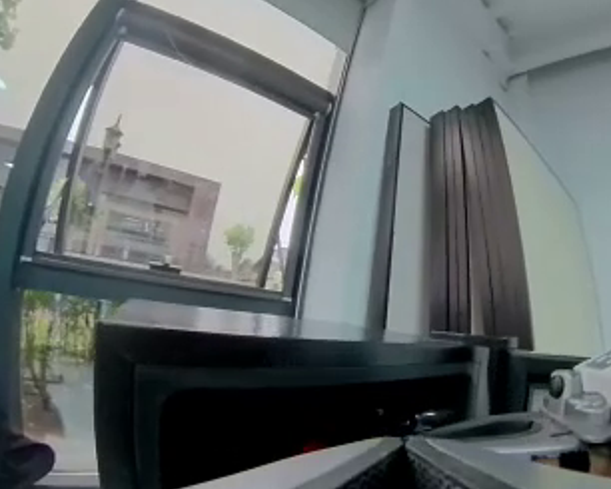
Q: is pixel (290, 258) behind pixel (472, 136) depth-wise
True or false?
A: true
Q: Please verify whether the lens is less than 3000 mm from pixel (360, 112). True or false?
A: true
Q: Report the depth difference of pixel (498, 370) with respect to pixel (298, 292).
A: -800 mm
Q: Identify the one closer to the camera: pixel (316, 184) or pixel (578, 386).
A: pixel (578, 386)
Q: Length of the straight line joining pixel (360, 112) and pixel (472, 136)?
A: 403 mm
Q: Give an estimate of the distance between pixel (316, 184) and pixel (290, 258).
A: 288 mm
